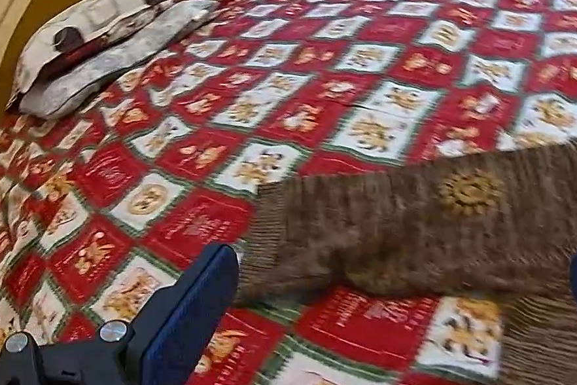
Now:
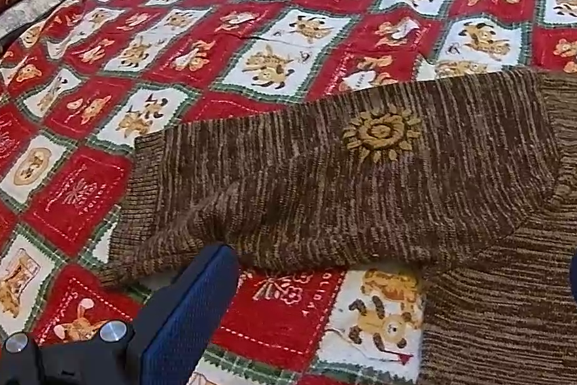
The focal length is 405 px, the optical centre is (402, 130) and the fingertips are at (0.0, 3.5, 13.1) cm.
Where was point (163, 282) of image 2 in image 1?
[287, 301]
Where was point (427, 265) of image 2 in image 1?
[506, 293]
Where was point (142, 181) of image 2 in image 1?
[265, 221]
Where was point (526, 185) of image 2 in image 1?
out of view
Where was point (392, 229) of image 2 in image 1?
[479, 266]
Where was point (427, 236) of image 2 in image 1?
[507, 271]
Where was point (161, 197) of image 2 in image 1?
[284, 235]
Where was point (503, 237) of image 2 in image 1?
[565, 272]
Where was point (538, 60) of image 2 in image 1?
out of view
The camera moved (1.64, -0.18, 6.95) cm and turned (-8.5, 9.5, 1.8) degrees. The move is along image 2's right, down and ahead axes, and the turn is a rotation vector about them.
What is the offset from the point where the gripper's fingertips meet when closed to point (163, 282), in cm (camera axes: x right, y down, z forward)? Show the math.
Same point in image 1: (287, 301)
Lens distortion: too large to triangulate
Estimated depth: about 19.7 cm
Right of the camera: about -14.1 cm
Down from the camera: about 9.0 cm
Offset = (right, down, depth) - fingertips = (-14.1, 9.0, 19.7) - (0.0, 3.5, 13.1) = (-14.1, 5.5, 6.6) cm
Would the fingertips close on that exact spot? no
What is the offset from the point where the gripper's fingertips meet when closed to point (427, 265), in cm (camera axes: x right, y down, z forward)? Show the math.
Same point in image 1: (506, 293)
Lens distortion: too large to triangulate
Estimated depth: about 20.1 cm
Right of the camera: about 1.3 cm
Down from the camera: about 7.0 cm
Offset = (right, down, depth) - fingertips = (1.3, 7.0, 20.1) - (0.0, 3.5, 13.1) = (1.3, 3.5, 7.0) cm
Would the fingertips close on that exact spot? no
